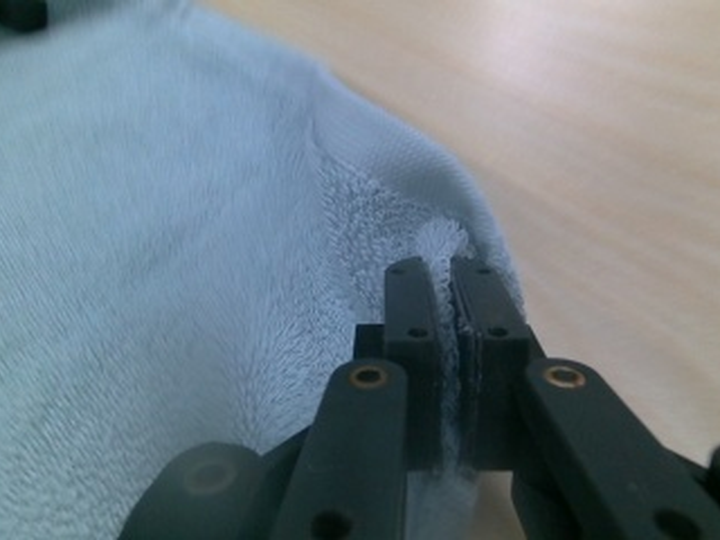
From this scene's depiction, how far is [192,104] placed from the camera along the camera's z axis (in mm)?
201

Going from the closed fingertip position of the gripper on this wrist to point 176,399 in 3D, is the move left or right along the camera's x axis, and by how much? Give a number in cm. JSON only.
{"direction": "left", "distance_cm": 6.0}

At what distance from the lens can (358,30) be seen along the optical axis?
0.712 ft

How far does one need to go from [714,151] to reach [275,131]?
0.144m

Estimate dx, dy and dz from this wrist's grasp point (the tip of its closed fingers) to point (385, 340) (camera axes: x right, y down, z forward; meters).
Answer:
(-0.012, 0.005, -0.034)

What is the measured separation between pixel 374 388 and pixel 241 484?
0.021 metres

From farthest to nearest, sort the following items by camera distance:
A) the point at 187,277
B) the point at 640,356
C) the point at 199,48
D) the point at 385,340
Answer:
1. the point at 199,48
2. the point at 187,277
3. the point at 640,356
4. the point at 385,340

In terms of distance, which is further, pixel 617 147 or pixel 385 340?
pixel 617 147

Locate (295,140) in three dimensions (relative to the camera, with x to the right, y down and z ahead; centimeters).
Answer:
(-2.2, -4.6, 17.5)

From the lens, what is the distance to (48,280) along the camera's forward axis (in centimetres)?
16.9

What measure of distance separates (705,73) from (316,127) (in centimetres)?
13.4

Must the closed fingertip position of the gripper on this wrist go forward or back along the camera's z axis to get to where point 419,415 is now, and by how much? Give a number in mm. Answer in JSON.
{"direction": "back", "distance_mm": 35}

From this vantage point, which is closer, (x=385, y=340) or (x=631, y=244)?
(x=385, y=340)

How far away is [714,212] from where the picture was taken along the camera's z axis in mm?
130

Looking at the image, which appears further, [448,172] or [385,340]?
[448,172]

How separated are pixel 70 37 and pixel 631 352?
28.6 cm

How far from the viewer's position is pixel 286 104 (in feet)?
0.606

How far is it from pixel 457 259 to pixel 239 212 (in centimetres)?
8.6

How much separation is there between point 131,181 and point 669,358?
0.183 m

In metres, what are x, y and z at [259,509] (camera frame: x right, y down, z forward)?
(-0.011, 0.027, 0.056)

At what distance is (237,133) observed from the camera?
18.6 centimetres

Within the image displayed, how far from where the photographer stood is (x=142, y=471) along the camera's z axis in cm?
10.8

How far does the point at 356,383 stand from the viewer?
0.227 feet

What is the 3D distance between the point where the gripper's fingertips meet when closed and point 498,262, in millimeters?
23

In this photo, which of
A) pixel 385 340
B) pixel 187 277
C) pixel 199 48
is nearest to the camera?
pixel 385 340

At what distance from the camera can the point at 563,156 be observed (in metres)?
0.153

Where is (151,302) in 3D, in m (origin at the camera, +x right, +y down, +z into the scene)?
(-0.061, 0.010, 0.149)
